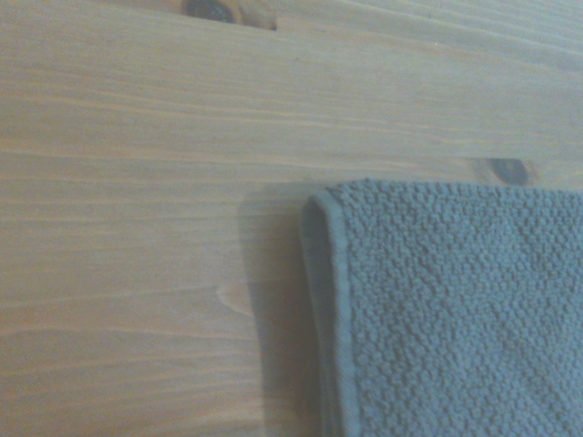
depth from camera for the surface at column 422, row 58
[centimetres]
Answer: 24.4 centimeters
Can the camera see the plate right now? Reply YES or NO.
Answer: NO
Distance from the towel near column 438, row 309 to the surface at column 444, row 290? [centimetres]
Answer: 0.7 centimeters
